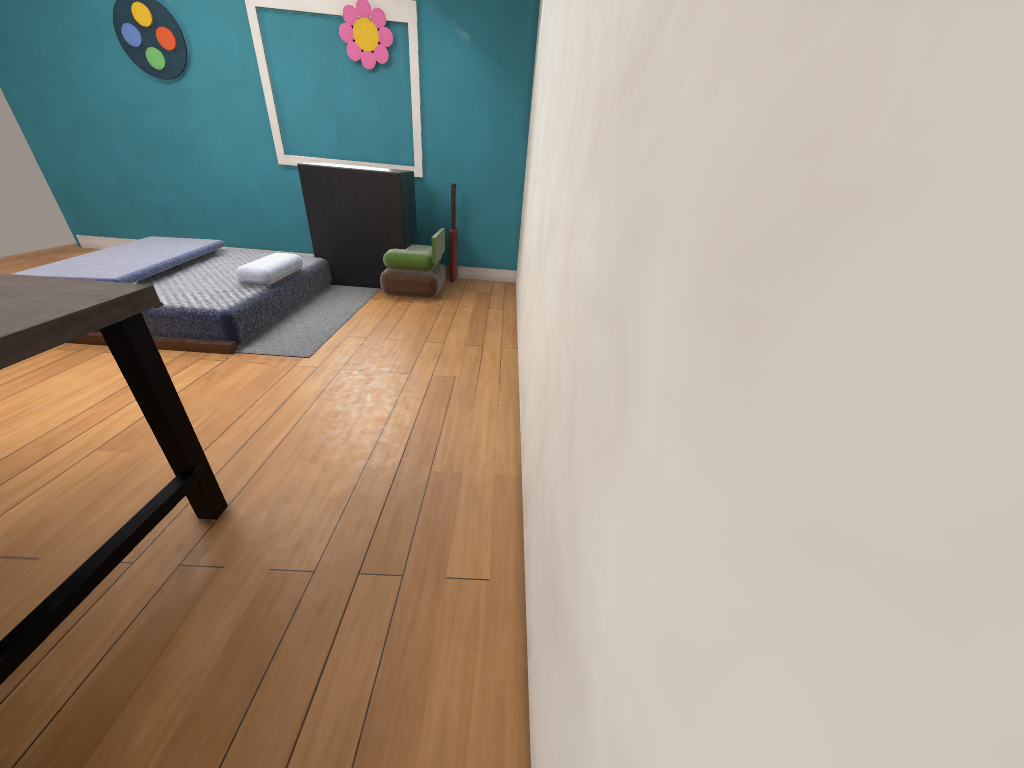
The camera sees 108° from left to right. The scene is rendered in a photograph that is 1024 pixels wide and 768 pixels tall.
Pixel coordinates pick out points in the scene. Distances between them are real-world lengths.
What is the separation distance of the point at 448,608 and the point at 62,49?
16.912 feet

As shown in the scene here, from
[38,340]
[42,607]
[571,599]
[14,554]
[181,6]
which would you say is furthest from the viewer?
[181,6]

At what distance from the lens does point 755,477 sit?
0.180 meters

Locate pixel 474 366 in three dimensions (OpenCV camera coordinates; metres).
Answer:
(-0.230, -0.107, 2.281)

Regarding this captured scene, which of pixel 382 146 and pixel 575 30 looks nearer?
pixel 575 30

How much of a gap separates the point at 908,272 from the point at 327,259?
3731mm

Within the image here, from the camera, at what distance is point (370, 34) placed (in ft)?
9.576

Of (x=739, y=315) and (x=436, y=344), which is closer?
(x=739, y=315)

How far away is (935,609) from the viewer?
10.5 cm

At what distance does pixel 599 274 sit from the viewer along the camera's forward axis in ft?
1.649

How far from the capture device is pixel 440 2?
2.853 metres

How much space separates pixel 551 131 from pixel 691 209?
1265mm

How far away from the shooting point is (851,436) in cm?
13.4

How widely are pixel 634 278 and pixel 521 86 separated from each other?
143.10 inches

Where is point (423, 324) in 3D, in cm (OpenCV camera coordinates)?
(-65.9, -44.3, 277.6)

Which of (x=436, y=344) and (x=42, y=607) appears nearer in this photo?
(x=42, y=607)

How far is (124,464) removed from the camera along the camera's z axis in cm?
140.1

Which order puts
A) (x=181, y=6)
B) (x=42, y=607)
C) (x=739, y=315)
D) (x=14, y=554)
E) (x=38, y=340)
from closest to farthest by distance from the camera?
1. (x=739, y=315)
2. (x=38, y=340)
3. (x=42, y=607)
4. (x=14, y=554)
5. (x=181, y=6)

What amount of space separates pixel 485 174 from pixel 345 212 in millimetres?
1297

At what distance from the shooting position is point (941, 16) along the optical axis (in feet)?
0.375

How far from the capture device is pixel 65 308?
2.511 ft

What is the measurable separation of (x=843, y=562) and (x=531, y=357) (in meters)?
1.328

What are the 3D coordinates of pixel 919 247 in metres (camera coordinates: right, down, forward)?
(0.127, -0.042, 0.116)
